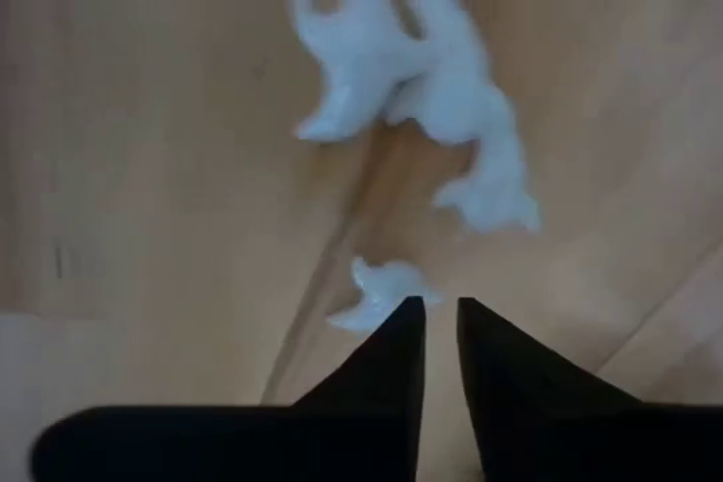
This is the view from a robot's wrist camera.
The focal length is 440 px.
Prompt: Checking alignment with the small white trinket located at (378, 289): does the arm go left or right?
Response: left

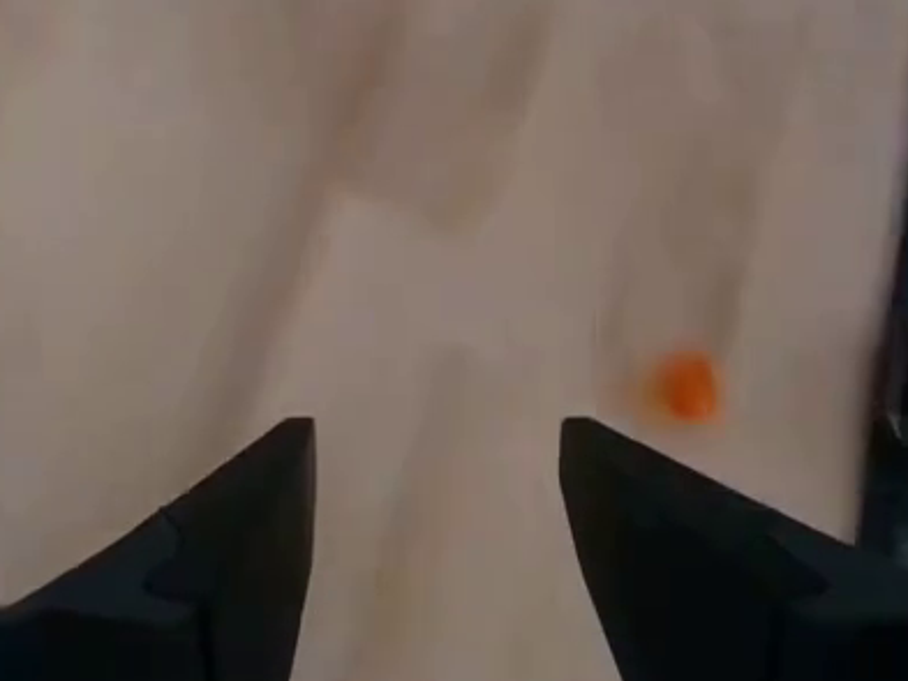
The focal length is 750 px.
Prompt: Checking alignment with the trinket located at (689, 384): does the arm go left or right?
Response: right

